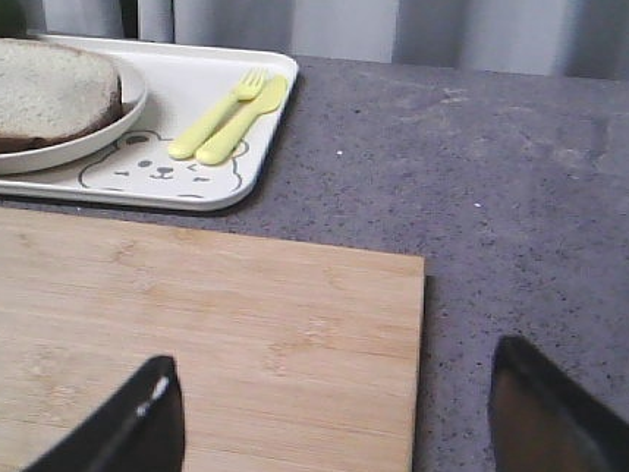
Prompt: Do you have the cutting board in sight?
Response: yes

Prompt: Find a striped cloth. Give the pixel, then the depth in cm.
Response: I'd need a view that shows the striped cloth, and this one doesn't.

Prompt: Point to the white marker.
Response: No white marker in view, so I can't say.

